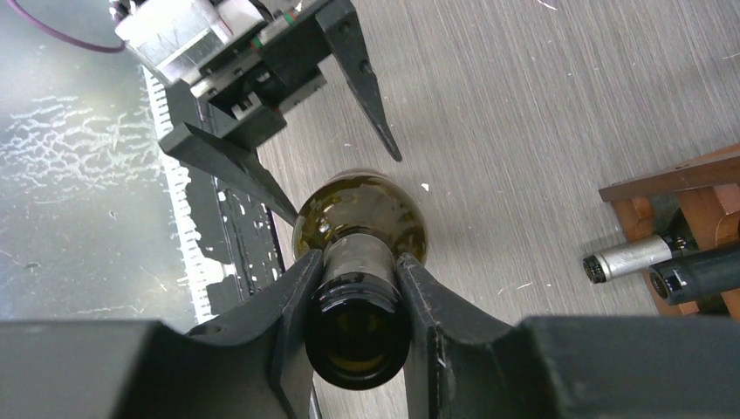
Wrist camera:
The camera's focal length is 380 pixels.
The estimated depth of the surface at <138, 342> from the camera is 4 centimetres.
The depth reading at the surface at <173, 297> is 49 centimetres.
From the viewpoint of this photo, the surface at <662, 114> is 39 centimetres away.
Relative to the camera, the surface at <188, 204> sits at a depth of 49 centimetres.
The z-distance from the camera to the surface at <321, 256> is 14 centimetres.
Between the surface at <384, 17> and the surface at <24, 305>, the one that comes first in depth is the surface at <384, 17>.
